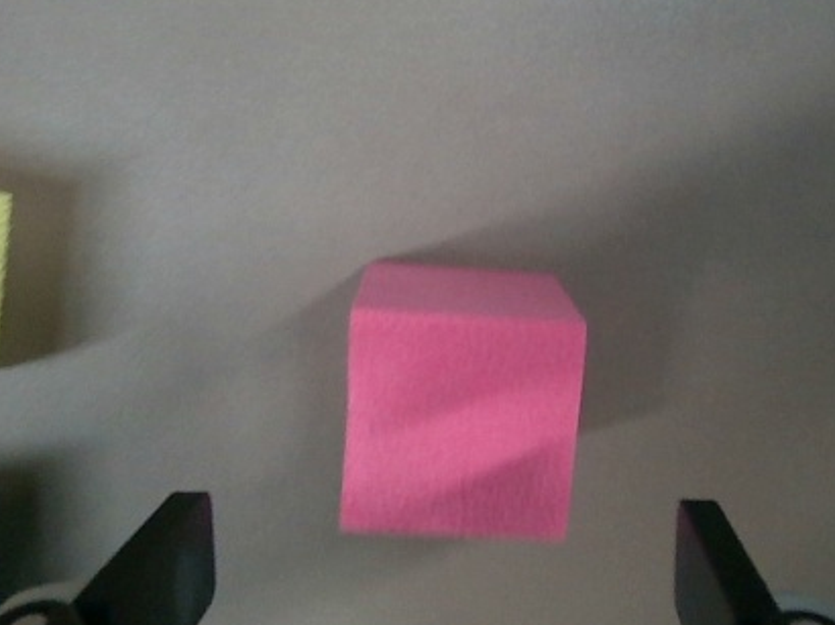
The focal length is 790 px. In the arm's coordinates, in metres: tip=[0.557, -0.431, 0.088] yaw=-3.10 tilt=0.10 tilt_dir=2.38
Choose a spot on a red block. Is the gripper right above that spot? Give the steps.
Red block: pixel (463, 400)
Where the gripper would land: (444, 460)
Error right in the picture ≈ 0.005 m
Error up in the picture ≈ 0.017 m
Picture right, in the arm's axes = (cos(yaw), sin(yaw)) = (cos(-3.10), sin(-3.10)) = (-0.999, -0.042)
Picture up, in the arm's axes = (-sin(yaw), cos(yaw)) = (0.042, -0.999)
Move = error right × picture right + error up × picture up = 0.005 × (-0.999, -0.042) + 0.017 × (0.042, -0.999) = (-0.004, -0.017) m
Goal = tip + move = (0.557, -0.431) + (-0.004, -0.017) = (0.553, -0.448) m
Distance to move = √((-0.004)² + (-0.017)²) = 0.017 m
Lined up (within 0.02 m)? 0.017 < 0.02, so yes
